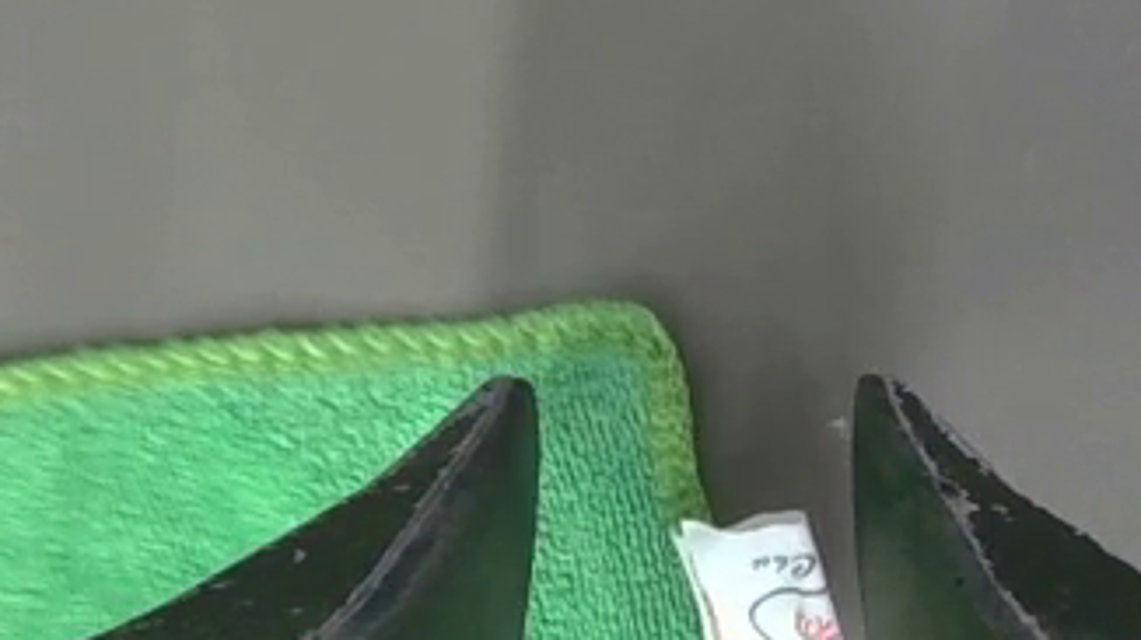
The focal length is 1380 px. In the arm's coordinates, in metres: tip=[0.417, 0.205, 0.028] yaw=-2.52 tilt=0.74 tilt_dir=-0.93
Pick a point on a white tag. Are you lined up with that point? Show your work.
White tag: pixel (754, 575)
Going straight down, the gripper lands at: (695, 385)
Offset right in the image ≈ 0.007 m
Offset up in the image ≈ -0.021 m
Image right, in the arm's axes = (cos(yaw), sin(yaw)) = (cos(-2.52), sin(-2.52)) = (-0.813, -0.582)
Image up, in the arm's axes = (-sin(yaw), cos(yaw)) = (0.582, -0.813)
Move = offset right × image right + offset up × image up = 0.007 × (-0.813, -0.582) + (-0.021) × (0.582, -0.813) = (-0.018, 0.013) m
Goal = tip + move = (0.417, 0.205) + (-0.018, 0.013) = (0.399, 0.218) m
Length of the move = √((-0.018)² + 0.013²) = 0.022 m
Lined up (within 0.02 m)? 0.022 ≥ 0.02, so no
